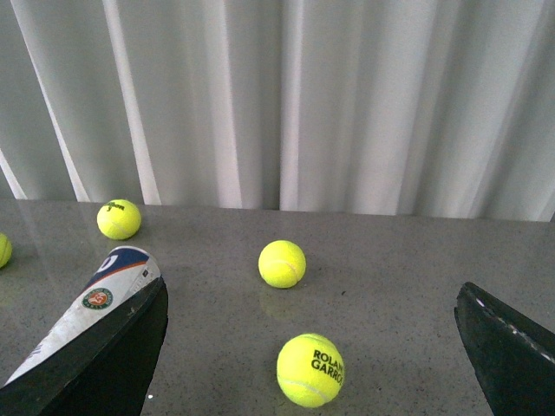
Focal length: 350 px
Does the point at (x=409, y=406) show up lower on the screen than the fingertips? yes
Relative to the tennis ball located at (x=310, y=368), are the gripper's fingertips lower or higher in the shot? higher
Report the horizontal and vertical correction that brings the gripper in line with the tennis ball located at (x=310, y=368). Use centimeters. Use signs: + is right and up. (2.2, -21.9)
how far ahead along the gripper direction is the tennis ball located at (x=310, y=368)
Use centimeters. 13.0
